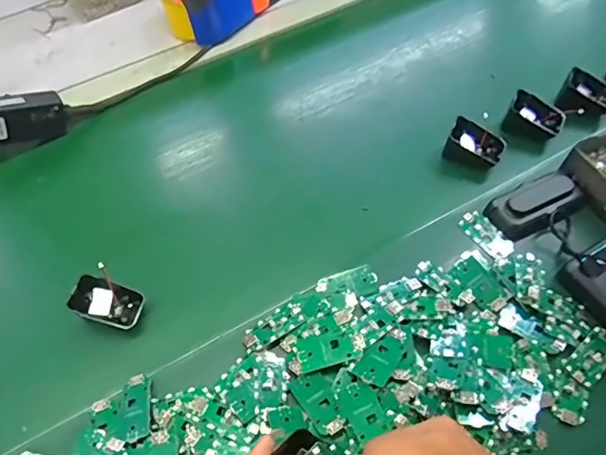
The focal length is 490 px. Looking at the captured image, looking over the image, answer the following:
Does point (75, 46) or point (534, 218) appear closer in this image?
point (534, 218)

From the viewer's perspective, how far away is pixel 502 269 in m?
0.53

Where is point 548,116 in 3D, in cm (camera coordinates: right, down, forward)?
(30.9, -13.7, 65.6)

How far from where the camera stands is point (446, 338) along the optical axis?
47.9cm

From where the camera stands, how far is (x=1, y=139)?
2.012 ft

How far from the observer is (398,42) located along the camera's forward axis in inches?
30.68

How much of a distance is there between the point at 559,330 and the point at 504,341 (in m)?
0.06

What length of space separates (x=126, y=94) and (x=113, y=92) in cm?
1.7

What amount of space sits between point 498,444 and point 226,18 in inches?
26.34

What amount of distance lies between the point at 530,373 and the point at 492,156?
0.27 metres

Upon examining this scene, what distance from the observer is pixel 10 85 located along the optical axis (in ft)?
2.42

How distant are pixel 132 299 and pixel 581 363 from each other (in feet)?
1.48

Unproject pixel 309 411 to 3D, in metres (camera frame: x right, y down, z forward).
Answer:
(0.006, 0.169, 0.435)

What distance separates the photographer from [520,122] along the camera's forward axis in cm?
64.0

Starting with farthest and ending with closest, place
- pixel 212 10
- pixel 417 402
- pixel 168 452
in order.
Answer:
pixel 212 10 → pixel 417 402 → pixel 168 452

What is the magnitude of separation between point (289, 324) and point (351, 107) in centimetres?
34.8

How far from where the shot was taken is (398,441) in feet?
0.96

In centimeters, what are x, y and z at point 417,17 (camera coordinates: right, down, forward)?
(17.7, -32.3, 81.5)

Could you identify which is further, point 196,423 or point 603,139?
point 603,139

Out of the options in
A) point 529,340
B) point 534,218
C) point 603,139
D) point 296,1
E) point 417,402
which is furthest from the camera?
point 296,1

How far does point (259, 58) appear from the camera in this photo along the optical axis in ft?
2.87

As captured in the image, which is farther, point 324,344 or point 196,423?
point 324,344

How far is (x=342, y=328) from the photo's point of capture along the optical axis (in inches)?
18.61
